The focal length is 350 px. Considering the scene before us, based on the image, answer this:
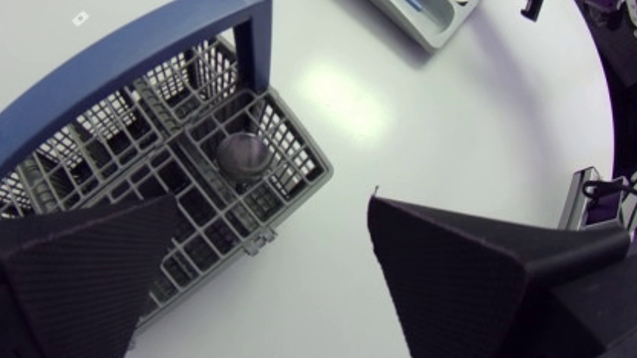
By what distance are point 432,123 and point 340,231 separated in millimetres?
157

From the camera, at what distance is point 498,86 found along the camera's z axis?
1.329ft

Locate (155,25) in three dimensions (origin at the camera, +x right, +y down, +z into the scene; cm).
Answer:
(-5.1, -4.7, 9.2)

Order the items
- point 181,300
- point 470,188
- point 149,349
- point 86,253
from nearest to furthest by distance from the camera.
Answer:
1. point 86,253
2. point 181,300
3. point 149,349
4. point 470,188

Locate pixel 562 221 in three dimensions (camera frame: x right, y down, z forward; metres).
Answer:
(0.330, 0.073, 0.385)

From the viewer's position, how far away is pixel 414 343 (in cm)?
8.0

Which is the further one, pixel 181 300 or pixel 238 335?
pixel 238 335

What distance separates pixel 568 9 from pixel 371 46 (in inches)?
20.67

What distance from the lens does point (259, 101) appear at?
0.195m

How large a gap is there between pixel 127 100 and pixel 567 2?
2.619 feet

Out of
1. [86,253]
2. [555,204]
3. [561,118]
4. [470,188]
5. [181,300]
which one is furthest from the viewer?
[561,118]

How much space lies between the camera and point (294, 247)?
305mm

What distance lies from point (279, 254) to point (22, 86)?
1.051 ft

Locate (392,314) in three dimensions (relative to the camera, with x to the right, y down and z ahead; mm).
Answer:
(73, 133, 315)

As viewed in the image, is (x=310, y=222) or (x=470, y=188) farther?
(x=470, y=188)

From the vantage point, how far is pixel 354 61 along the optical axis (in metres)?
0.357

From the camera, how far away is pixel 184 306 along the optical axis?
271mm

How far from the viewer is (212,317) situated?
10.85 inches

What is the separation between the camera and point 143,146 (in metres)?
0.177

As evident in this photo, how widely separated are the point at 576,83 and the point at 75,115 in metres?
0.660

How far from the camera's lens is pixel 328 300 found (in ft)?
0.994

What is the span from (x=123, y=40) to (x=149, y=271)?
7.0 centimetres

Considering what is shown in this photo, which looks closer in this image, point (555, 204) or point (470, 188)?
point (470, 188)
